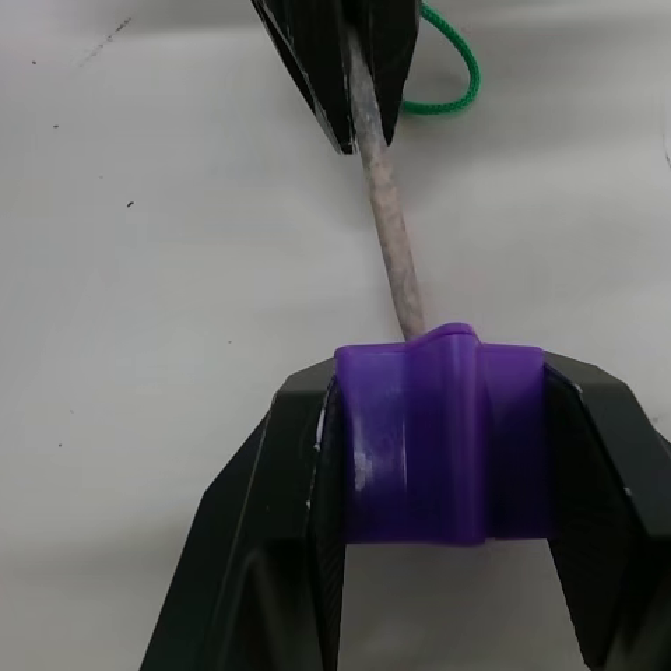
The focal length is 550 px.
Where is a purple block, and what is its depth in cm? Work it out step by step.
Location: (446, 457)
Opposite edges: (438, 329), (446, 543)
Apparent size = √((446 - 438)² + (543 - 329)²) = 214 px
Real size ≈ 2.9 cm
Depth = focal length × real size / apparent size = 550 × 2.9 / 214 = 7.5 cm
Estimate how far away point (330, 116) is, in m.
0.10
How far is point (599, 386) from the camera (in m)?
0.07
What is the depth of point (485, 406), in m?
0.08
